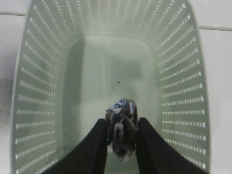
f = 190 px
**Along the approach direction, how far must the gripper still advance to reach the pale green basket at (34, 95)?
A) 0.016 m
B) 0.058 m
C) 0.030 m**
B)

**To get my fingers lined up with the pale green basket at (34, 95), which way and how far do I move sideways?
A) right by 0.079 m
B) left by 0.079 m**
B)

